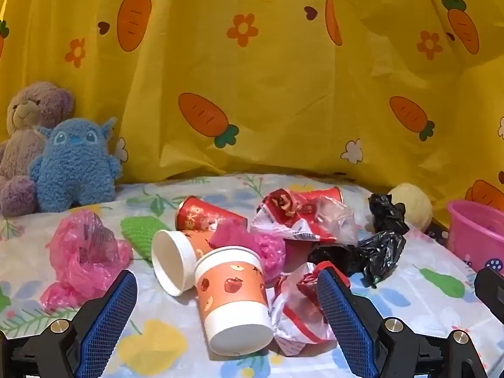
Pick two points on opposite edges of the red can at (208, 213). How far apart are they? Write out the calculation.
True span ~ 7.8 cm
Opposite edges: (176, 213), (235, 213)
Apparent span = 235 - 176 = 59 px
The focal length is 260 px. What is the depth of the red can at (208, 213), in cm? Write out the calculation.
Distance from the camera = focal length * true span / apparent span = 260 * 7.8 / 59 = 34.4 cm
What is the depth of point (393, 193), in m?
0.56
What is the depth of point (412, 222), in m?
0.51
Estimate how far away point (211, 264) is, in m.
0.23
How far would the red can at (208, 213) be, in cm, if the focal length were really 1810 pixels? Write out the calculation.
Distance from the camera = focal length * true span / apparent span = 1810 * 7.8 / 59 = 239.3 cm
